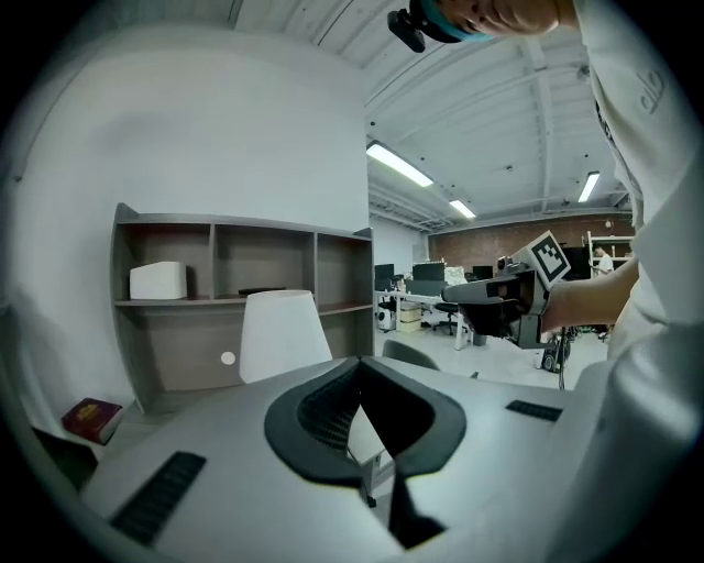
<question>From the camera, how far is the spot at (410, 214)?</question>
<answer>It's roughly 4.27 m from the lens.</answer>
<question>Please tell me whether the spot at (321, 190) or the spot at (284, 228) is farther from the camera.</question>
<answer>The spot at (321, 190) sits farther back.</answer>
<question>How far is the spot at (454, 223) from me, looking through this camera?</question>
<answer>Estimated at 4.40 m.</answer>
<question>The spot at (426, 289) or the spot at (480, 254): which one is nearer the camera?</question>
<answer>That's the spot at (426, 289).</answer>
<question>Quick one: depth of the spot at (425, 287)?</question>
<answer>2.58 m, roughly.</answer>
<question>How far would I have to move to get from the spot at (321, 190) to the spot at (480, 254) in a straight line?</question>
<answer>About 4.96 m.</answer>
